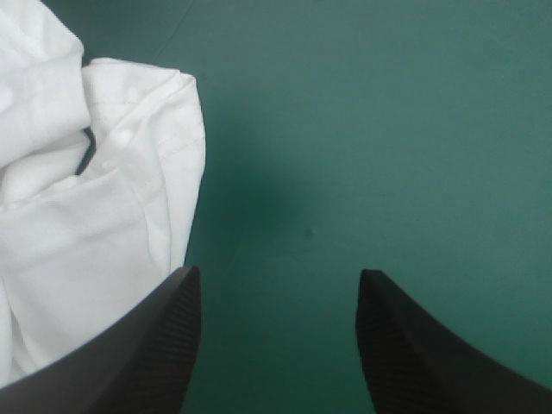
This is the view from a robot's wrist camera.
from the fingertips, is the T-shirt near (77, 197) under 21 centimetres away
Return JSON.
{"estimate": true}
